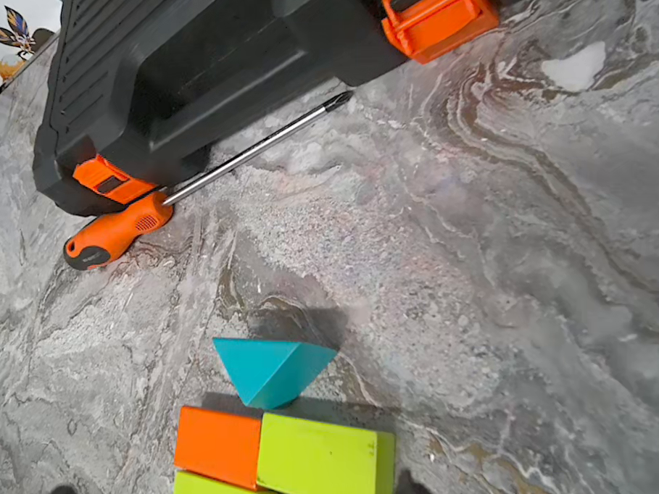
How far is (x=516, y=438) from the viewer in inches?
7.39

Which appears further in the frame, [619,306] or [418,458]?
[418,458]

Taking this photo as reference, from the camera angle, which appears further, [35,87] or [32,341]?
[35,87]

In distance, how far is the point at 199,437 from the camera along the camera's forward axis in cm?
25.0

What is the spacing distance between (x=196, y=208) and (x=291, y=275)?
104 mm

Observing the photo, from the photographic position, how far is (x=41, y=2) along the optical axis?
0.629 m

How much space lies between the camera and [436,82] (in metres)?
0.246

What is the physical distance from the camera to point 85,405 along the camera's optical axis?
0.340m

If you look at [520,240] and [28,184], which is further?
[28,184]

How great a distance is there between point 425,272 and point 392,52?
3.97 inches

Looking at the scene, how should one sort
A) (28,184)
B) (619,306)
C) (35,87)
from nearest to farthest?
(619,306)
(28,184)
(35,87)

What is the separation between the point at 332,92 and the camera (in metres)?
0.285

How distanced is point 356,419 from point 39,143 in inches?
11.27

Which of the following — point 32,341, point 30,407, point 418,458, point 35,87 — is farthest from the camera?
point 35,87

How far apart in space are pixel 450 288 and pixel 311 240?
0.079 metres

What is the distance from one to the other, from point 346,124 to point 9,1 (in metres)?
0.643

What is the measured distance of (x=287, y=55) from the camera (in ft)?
0.779

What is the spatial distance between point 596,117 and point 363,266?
0.348 feet

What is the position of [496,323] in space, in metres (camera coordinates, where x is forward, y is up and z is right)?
(0.202, -0.027, 0.061)

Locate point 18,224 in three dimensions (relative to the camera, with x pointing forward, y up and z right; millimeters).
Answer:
(518, 25, -367)

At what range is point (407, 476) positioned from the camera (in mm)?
205

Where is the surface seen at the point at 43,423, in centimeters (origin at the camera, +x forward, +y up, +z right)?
(36.6, -13.6, -23.4)

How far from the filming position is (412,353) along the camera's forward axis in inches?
8.51
